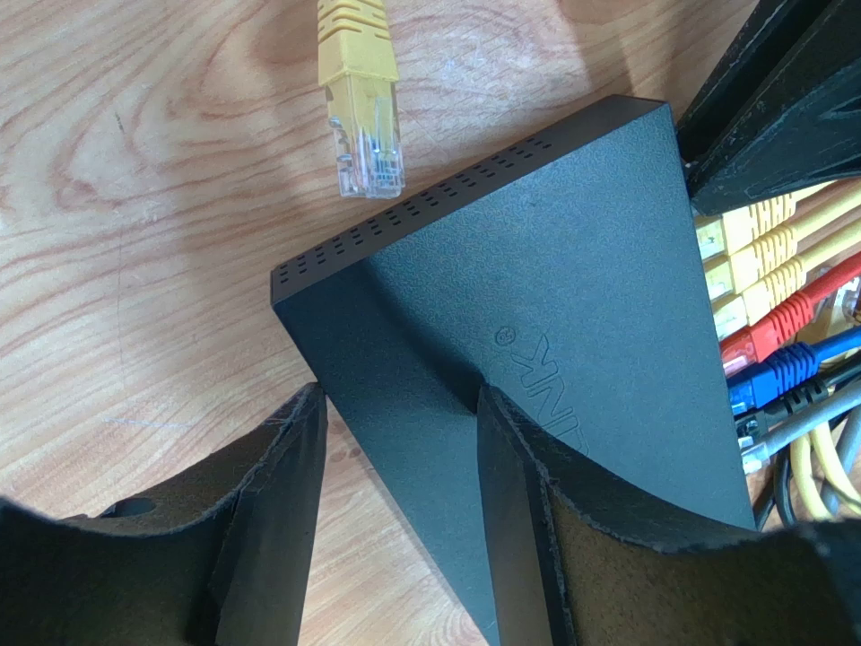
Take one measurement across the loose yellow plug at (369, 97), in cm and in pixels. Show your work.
True span ≈ 1.4 cm
Edges: (326, 101), (395, 96)
Span in the image = √((395 - 326)² + (101 - 96)²) = 69 px
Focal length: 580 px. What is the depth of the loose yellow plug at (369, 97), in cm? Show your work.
Distance from the camera = focal length × true span / span in the image = 580 × 1.4 / 69 = 11.8 cm
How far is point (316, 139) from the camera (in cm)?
14.0
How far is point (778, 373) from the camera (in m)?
0.175
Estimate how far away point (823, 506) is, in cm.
20.9
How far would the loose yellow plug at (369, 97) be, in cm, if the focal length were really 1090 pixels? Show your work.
Distance from the camera = focal length × true span / span in the image = 1090 × 1.4 / 69 = 22.1 cm
